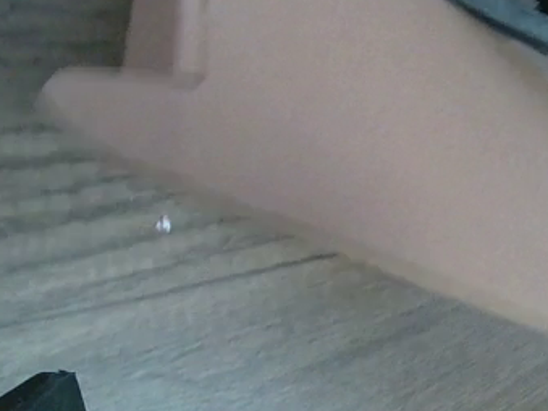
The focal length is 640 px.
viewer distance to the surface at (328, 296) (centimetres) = 24.5
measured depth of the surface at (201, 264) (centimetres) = 21.8
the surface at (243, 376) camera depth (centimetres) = 22.3
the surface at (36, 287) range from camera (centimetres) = 18.9
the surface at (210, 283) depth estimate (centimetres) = 21.9
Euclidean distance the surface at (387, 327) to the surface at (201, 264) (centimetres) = 8.8
